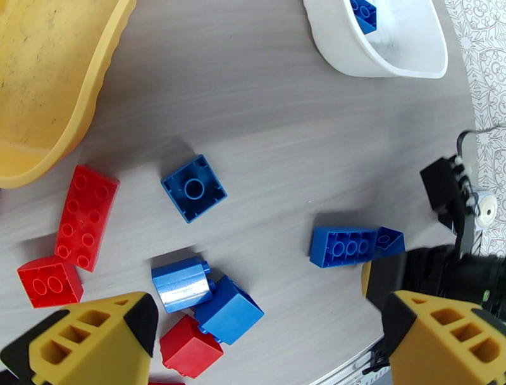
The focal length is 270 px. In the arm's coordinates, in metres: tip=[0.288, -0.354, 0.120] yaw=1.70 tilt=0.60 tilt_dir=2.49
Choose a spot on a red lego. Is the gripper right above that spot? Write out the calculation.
Red lego: pixel (92, 191)
Where the gripper would land: (199, 242)
Offset right in the picture ≈ -0.074 m
Offset up in the picture ≈ 0.042 m
Picture right, in the arm's axes = (cos(yaw), sin(yaw)) = (cos(1.70), sin(1.70)) = (-0.129, 0.992)
Picture up, in the arm's axes = (-sin(yaw), cos(yaw)) = (-0.992, -0.129)
Move = offset right · picture right + offset up · picture up = -0.074 · (-0.129, 0.992) + 0.042 · (-0.992, -0.129) = (-0.032, -0.079) m
Goal = tip + move = (0.288, -0.354) + (-0.032, -0.079) = (0.256, -0.433) m
Length of the move = √((-0.032)² + (-0.079)²) = 0.085 m
Lined up (within 0.02 m)? 0.085 ≥ 0.02, so no
